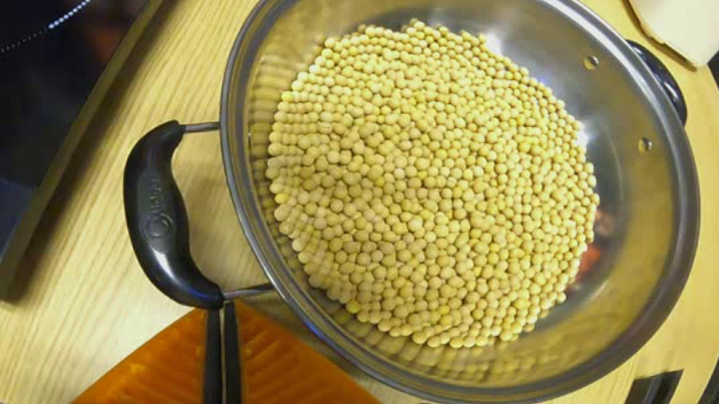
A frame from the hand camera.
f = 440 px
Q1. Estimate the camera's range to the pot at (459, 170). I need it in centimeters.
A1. Roughly 23.7 centimeters

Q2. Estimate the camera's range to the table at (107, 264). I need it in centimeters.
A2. Roughly 18.3 centimeters

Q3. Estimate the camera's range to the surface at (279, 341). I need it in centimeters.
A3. Roughly 12.6 centimeters

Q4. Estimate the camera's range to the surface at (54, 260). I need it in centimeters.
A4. Roughly 17.5 centimeters

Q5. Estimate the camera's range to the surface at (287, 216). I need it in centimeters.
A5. Roughly 19.9 centimeters

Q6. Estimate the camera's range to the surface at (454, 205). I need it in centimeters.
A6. Roughly 22.9 centimeters

